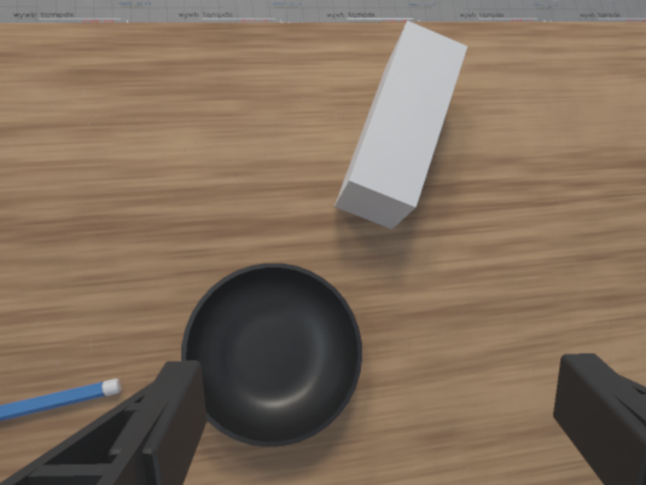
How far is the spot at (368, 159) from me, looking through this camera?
31.4 centimetres.
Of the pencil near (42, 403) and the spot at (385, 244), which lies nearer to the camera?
The pencil near (42, 403).
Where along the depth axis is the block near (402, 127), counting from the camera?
32.4 centimetres.
